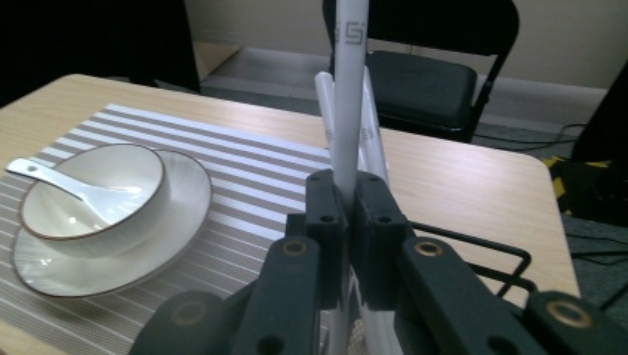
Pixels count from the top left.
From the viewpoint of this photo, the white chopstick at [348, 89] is 8.3 centimetres away.
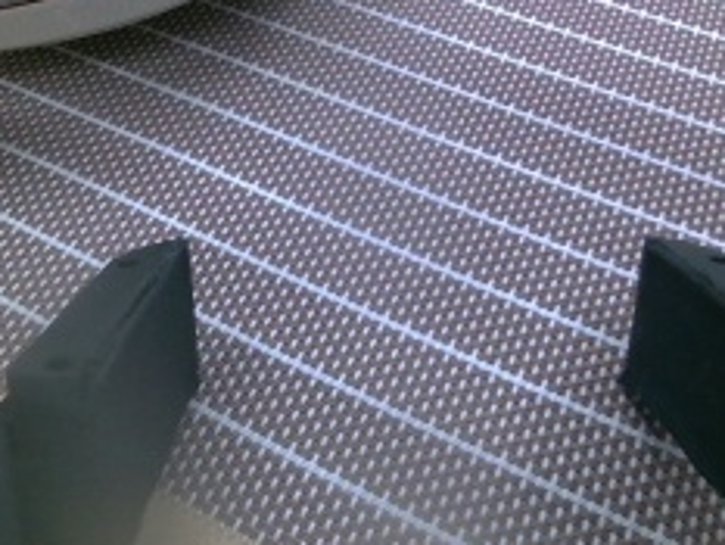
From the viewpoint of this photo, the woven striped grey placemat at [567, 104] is 13.3 centimetres away.
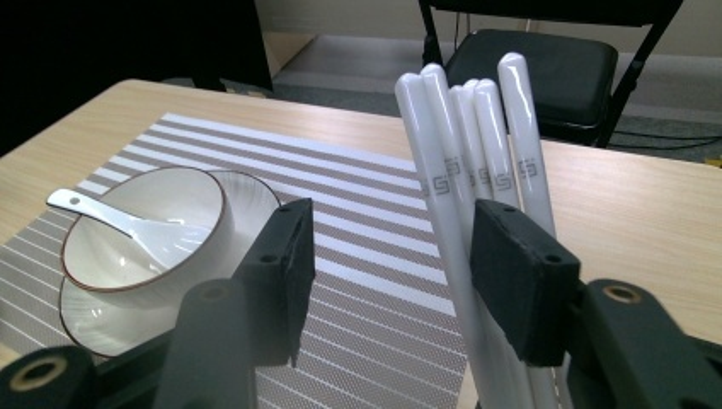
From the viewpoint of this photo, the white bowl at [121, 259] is 28.4 centimetres away.
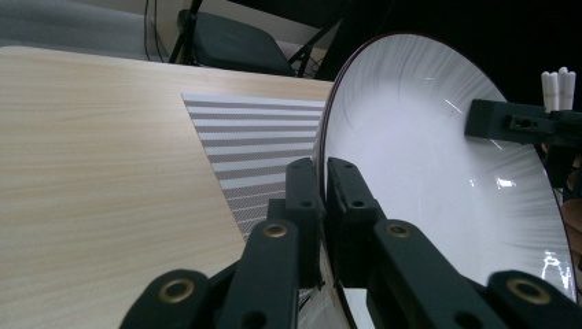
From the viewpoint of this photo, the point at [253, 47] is 108.8 centimetres away.
